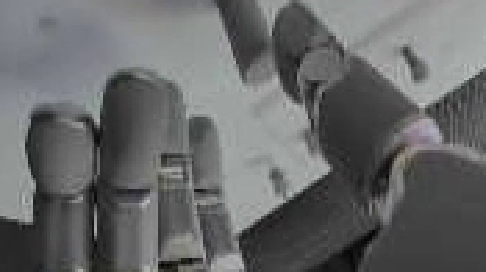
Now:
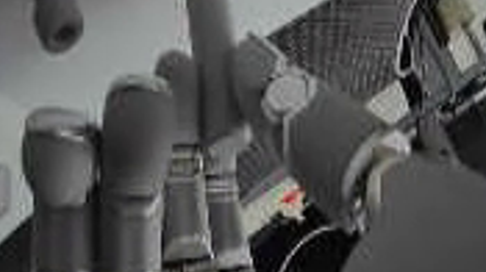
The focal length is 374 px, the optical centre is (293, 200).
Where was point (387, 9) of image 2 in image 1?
out of view
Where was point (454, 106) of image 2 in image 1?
out of view
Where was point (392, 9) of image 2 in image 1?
out of view
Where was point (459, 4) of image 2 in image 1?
out of view
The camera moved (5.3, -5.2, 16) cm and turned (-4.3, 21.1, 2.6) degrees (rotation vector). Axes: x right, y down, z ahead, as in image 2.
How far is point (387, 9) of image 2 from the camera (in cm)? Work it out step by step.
In image 1: out of view, so can't triangulate
Depth ≈ 32.0 cm
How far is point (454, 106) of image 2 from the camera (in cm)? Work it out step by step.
In image 1: out of view, so can't triangulate
Depth ≈ 125.9 cm
